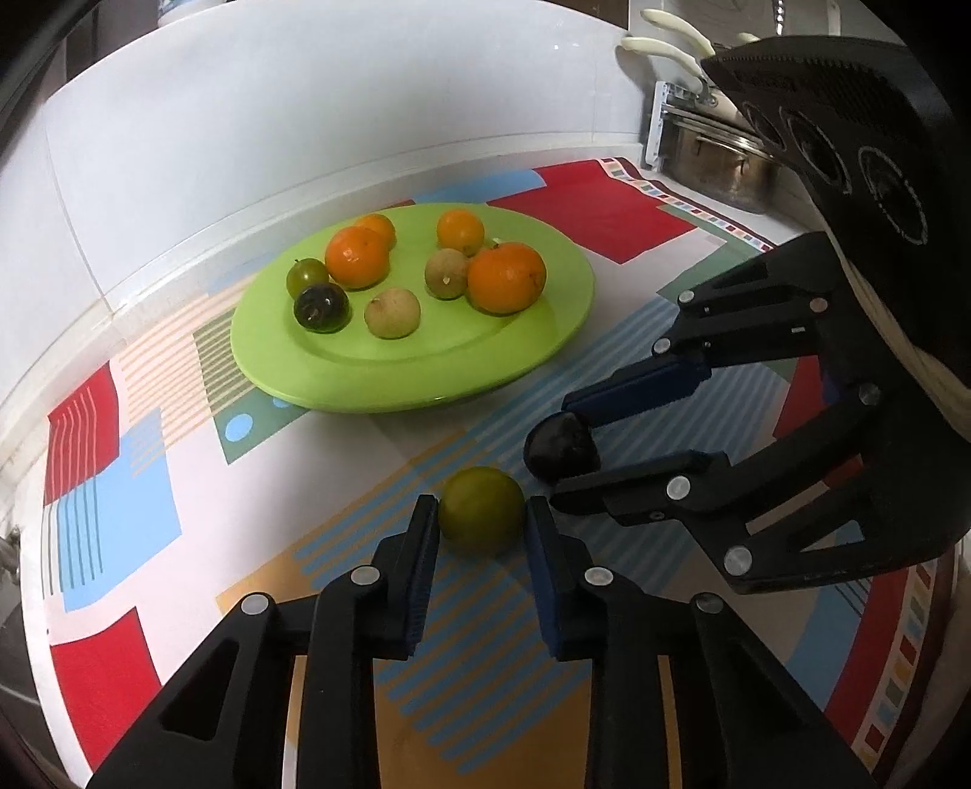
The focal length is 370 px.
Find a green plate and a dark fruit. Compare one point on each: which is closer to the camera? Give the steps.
Green plate: pixel (547, 340), depth ≈ 16.3 cm
Dark fruit: pixel (562, 448), depth ≈ 12.3 cm
Compare the depths: 12.3 < 16.3
Answer: dark fruit
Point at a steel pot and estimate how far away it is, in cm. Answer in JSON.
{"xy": [723, 164], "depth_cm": 35.9}
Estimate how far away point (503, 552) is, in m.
0.121
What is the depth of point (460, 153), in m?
0.303
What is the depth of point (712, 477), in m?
0.081
